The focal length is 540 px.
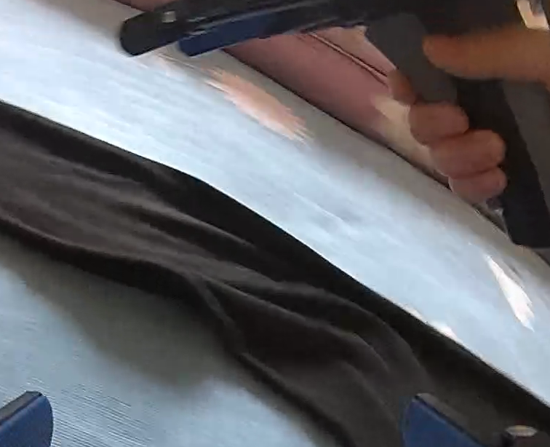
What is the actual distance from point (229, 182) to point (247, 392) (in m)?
0.21

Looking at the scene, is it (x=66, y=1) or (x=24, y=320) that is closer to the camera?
(x=24, y=320)

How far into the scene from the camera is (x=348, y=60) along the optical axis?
83.8 centimetres

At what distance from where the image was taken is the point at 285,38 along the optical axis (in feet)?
2.66

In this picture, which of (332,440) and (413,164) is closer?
(332,440)

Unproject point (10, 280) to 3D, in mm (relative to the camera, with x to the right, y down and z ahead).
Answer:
(-119, 24, 223)

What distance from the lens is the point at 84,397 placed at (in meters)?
0.20

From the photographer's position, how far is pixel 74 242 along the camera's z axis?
0.27 meters

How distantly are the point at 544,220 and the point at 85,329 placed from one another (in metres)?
0.20

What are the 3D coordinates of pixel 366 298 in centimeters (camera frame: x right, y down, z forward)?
(6.6, 5.4, 38.7)

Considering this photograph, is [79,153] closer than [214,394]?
No

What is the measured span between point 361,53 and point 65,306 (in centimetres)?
72.0

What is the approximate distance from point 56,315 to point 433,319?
328mm

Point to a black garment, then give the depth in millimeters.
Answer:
[118,207], 316 millimeters

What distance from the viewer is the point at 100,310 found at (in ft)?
0.80

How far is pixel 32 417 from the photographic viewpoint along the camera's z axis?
0.374 feet

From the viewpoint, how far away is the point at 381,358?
1.150 ft

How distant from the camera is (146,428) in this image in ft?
0.68
